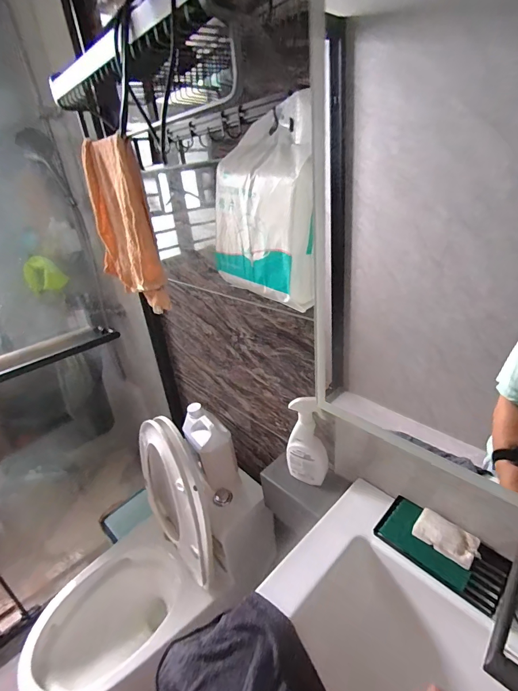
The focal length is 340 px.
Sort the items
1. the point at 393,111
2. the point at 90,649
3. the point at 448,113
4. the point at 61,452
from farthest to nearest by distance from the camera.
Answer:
the point at 61,452 → the point at 393,111 → the point at 448,113 → the point at 90,649

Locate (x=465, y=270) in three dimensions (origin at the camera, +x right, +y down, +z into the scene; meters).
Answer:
(0.975, -0.351, 1.599)

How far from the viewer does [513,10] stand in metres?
1.111

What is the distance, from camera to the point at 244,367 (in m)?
1.000

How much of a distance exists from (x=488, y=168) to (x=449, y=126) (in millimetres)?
243

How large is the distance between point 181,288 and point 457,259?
1311mm

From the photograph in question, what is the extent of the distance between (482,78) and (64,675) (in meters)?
2.400

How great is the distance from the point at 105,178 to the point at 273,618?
925 millimetres

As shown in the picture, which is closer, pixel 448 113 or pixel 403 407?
pixel 448 113

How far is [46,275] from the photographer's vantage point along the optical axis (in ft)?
5.179

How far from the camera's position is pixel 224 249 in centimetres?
63.4

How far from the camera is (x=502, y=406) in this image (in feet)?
2.238

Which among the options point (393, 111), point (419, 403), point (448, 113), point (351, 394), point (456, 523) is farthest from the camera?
point (351, 394)

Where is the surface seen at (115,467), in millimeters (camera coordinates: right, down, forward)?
(-808, 691, 1916)

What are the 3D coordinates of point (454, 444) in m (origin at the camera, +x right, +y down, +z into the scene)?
(1.043, 0.528, 1.806)

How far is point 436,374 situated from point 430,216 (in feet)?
2.728

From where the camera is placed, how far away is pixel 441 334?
179.2cm

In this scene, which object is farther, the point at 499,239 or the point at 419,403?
the point at 419,403

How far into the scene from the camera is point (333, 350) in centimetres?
241.2

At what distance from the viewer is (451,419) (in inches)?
72.90

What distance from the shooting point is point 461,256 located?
158.5 centimetres

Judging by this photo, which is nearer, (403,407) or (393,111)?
(393,111)

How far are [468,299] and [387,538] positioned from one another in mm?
1380
